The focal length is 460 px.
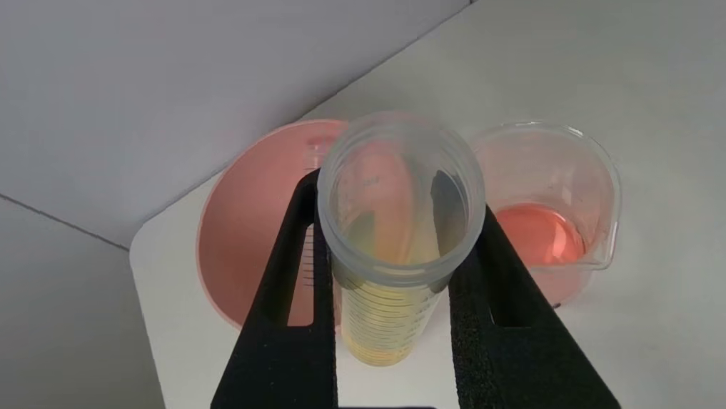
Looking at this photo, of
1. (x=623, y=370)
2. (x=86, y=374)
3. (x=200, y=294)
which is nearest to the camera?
(x=623, y=370)

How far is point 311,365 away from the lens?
0.239 ft

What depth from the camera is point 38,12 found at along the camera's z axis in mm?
254

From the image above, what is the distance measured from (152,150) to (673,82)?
0.397m

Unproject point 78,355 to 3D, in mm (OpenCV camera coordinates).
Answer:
(-350, 186, 549)

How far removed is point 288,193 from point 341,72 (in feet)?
0.407

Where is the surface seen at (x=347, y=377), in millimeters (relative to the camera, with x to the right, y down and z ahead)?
(-11, 121, 323)

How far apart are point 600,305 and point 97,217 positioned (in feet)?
1.305

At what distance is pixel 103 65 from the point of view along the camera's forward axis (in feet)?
0.969

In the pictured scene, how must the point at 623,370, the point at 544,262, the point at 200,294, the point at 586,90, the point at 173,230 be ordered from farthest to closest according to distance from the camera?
the point at 173,230 → the point at 200,294 → the point at 586,90 → the point at 544,262 → the point at 623,370

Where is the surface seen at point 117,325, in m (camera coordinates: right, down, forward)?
(-0.296, 0.146, 0.541)

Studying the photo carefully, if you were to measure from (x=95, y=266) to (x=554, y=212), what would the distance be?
41.7 cm

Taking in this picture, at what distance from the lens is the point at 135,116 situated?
33.7cm

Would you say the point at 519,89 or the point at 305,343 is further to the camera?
the point at 519,89

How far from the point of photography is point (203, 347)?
0.364 m

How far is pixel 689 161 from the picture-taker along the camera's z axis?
310mm

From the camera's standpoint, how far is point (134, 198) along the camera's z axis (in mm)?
399

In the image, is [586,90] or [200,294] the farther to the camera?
[200,294]

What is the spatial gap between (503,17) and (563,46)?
5.9 cm

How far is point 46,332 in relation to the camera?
0.481 m

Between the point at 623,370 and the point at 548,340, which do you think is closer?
the point at 548,340

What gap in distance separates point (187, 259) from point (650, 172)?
0.364m

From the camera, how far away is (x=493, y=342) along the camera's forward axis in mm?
75
